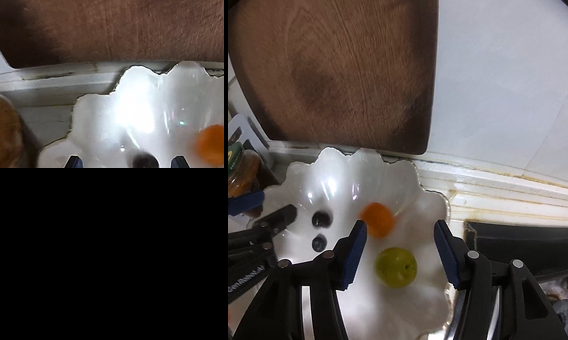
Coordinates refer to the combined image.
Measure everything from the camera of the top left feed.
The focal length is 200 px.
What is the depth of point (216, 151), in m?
0.20
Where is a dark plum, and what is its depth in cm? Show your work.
Position in the image: (145, 165)
Edge pixels: (131, 166), (158, 162)
Size in the image = sqrt((158 - 131)**2 + (166 - 162)**2) = 27 px
Real size ~ 2.9 cm
Distance = focal length * real size / size in the image = 200 * 2.9 / 27 = 21.5 cm
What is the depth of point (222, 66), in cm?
21.4
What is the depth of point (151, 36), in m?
0.15
